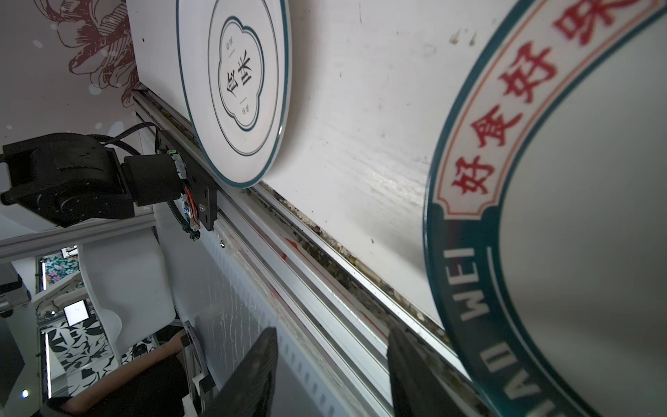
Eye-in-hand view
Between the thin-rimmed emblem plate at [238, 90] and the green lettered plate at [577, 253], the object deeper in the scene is the thin-rimmed emblem plate.
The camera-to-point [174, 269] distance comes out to 586 mm.
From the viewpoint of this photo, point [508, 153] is 78 mm away.
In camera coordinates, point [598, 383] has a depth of 77 mm.
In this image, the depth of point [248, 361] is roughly 74 mm.
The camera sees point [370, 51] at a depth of 112 mm.
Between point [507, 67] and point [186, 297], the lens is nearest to point [507, 67].
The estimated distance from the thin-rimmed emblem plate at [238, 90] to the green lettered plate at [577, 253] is 219 mm.
